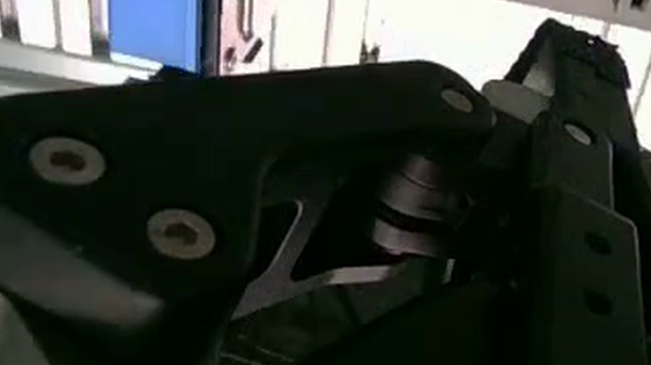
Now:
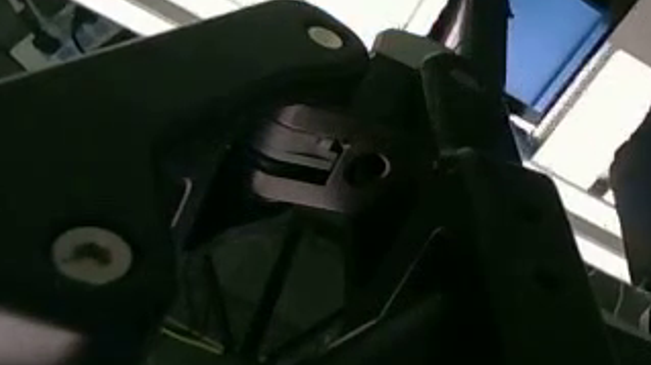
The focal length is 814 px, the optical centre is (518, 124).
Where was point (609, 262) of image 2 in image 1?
hidden
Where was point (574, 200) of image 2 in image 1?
hidden
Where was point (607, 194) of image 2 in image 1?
hidden
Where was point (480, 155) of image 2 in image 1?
on the gripper
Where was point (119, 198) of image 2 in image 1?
on the gripper
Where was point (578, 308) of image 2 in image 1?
on the gripper
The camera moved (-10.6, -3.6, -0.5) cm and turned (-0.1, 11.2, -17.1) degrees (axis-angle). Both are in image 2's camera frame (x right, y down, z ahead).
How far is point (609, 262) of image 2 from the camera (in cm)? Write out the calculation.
Match in image 1: hidden, so can't triangulate
Depth by eye ≈ 40.5 cm
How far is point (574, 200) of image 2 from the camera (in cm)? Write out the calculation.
Match in image 1: hidden, so can't triangulate
Depth by eye ≈ 38.8 cm
